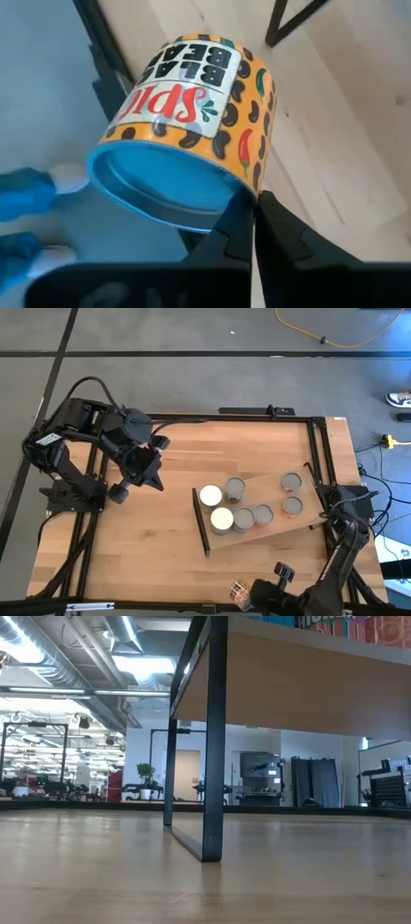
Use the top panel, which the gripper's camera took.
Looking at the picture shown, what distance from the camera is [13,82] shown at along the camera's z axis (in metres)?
1.15

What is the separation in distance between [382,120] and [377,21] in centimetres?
11.5

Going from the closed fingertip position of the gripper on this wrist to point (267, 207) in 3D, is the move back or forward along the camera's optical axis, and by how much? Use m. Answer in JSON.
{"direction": "back", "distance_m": 0.024}

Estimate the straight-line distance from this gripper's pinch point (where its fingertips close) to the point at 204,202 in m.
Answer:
0.03

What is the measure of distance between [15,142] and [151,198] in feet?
3.94

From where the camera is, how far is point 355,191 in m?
0.27

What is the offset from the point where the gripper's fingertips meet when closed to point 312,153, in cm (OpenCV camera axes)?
(9.2, -1.9, 17.3)

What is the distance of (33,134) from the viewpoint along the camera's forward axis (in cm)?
111.5

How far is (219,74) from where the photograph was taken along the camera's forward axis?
0.10m

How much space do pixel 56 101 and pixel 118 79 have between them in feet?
3.34

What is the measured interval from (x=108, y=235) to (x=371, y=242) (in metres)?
0.98

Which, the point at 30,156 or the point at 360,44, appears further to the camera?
the point at 30,156

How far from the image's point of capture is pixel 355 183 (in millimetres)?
273

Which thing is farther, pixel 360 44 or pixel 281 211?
pixel 360 44

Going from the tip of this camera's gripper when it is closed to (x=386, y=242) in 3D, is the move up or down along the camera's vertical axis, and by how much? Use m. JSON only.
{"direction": "down", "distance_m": 0.071}

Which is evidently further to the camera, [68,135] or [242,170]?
[68,135]

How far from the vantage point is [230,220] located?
0.07m

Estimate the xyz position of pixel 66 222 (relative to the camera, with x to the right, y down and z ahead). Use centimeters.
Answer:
(-51.4, 25.7, 108.0)

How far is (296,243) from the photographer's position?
0.06 metres

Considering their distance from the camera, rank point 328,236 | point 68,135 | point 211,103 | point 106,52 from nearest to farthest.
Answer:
point 211,103
point 328,236
point 106,52
point 68,135

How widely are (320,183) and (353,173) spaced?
1.45 inches

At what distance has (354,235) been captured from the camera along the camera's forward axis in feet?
0.87

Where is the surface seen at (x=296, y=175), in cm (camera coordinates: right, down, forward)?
(9.3, 2.2, 27.9)

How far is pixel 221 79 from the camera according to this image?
100mm

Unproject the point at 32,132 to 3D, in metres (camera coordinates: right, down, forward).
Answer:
(-0.658, -0.083, 1.117)

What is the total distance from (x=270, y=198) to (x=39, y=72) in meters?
1.30

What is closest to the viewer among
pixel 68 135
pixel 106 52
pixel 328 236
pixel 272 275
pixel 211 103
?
pixel 272 275
